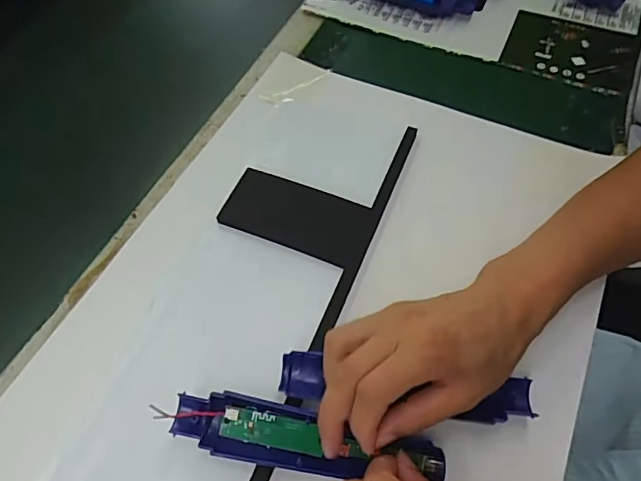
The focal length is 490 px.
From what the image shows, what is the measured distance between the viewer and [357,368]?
0.291m

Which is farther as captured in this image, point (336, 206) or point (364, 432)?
point (336, 206)

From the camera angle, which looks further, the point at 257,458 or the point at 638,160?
the point at 638,160

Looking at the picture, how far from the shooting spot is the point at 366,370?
0.947 feet

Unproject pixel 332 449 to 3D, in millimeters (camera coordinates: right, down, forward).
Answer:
(7, 126, 295)

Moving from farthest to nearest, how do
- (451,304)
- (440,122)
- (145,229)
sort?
(440,122) > (145,229) > (451,304)

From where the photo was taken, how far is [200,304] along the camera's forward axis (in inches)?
15.30

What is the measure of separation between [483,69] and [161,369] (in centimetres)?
45.0

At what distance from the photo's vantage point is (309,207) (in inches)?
16.86

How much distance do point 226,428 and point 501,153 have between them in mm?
361

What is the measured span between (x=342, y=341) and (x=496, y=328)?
94 millimetres

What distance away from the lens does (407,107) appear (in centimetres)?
50.5

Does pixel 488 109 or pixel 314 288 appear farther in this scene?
pixel 488 109

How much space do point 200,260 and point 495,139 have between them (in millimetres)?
313

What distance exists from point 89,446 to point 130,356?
0.064 meters

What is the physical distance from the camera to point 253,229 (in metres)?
0.420

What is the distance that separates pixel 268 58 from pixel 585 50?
0.360 m

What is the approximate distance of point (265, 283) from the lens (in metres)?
0.398

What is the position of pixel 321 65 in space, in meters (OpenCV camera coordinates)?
(0.002, -0.194, 0.535)

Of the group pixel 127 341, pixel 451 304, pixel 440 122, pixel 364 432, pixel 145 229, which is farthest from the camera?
pixel 440 122

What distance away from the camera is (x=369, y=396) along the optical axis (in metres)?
0.278

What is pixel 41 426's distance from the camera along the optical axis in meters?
0.327

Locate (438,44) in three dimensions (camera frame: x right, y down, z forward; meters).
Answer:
(0.139, -0.229, 0.567)
